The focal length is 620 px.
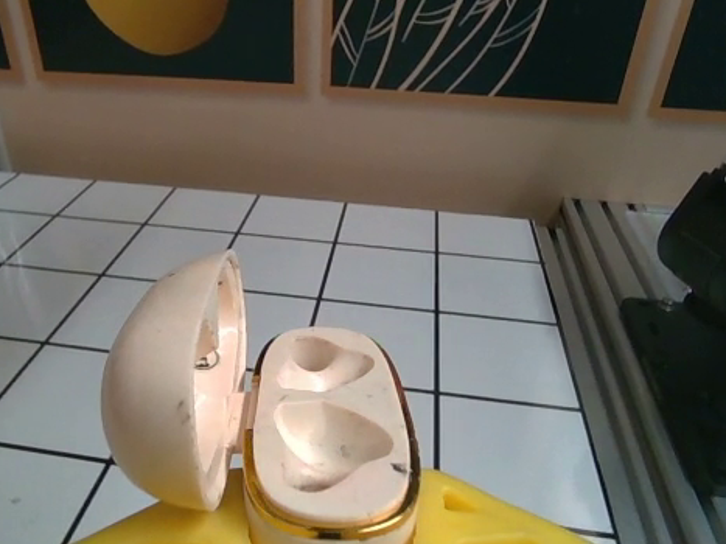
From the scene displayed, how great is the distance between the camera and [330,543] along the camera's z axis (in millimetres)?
66

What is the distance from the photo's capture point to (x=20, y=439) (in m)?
0.37

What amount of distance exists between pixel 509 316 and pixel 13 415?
38.5cm

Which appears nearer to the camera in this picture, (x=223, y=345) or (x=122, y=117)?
(x=223, y=345)

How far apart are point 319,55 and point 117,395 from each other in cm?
66.2

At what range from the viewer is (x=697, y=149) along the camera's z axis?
0.69 metres

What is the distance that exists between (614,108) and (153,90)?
0.52m

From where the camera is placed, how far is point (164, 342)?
70 millimetres

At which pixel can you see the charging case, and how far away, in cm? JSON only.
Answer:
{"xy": [330, 446], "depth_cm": 8.0}

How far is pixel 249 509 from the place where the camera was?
2.80 inches

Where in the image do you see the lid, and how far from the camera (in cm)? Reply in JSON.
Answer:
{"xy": [178, 384], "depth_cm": 6.6}

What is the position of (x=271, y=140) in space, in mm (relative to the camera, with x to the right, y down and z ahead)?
(-110, -156, 731)

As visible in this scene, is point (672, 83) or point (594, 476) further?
point (672, 83)

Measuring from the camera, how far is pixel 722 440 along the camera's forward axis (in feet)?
1.34

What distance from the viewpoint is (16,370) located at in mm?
426

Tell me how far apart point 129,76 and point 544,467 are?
614 millimetres

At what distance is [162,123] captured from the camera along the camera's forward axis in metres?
0.73

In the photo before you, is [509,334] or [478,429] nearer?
[478,429]

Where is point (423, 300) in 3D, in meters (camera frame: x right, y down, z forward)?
(0.052, 0.025, 0.538)
